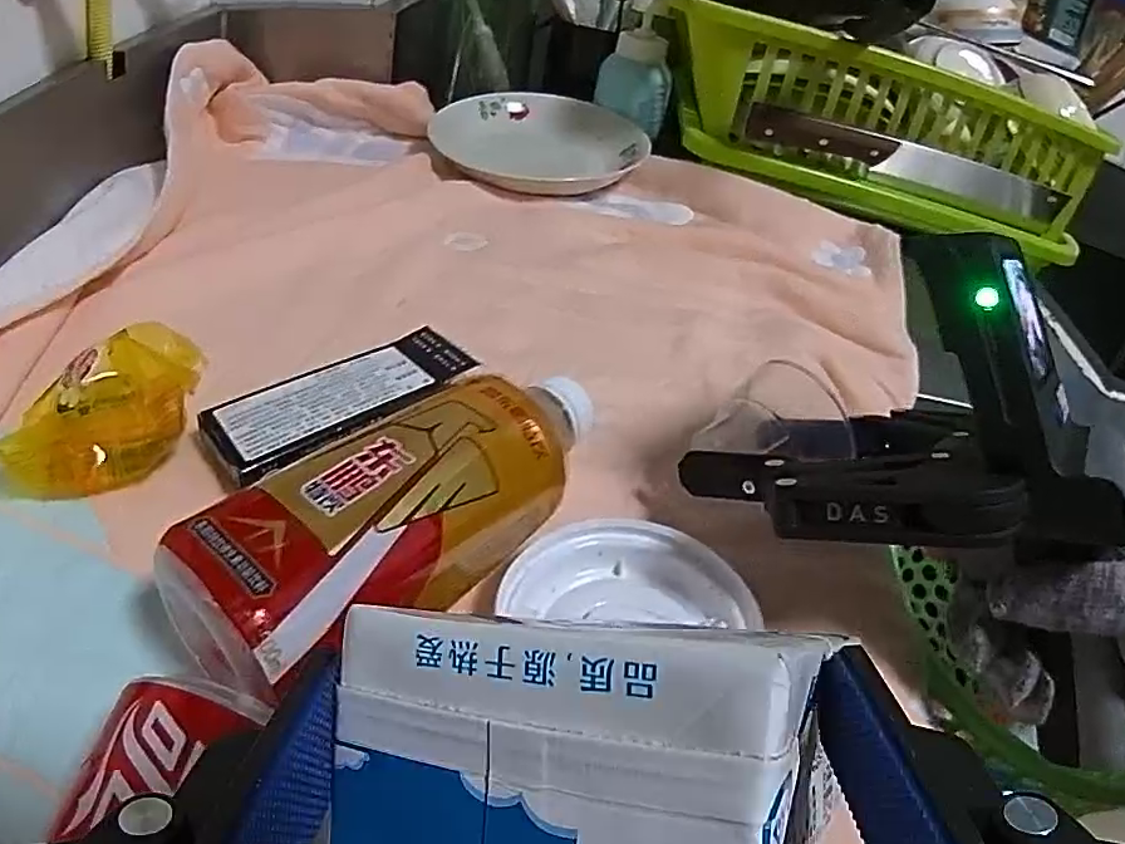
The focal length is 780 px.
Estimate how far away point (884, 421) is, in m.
0.33
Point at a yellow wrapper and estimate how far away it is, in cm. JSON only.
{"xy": [107, 412], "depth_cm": 27.3}
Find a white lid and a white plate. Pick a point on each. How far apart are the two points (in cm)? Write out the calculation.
White lid: pixel (628, 575), depth ≈ 29.8 cm
White plate: pixel (540, 142), depth ≈ 62.9 cm
Gap in the image plane ≈ 32.2 cm
Depth gap = 62.9 − 29.8 = 33.1 cm
Total distance = √(gap in the image plane² + depth gap²) = √(32.2² + 33.1²) = 46.2 cm
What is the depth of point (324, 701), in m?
0.10
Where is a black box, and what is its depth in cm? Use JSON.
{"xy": [333, 406], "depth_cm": 32.7}
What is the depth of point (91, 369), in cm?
27.7
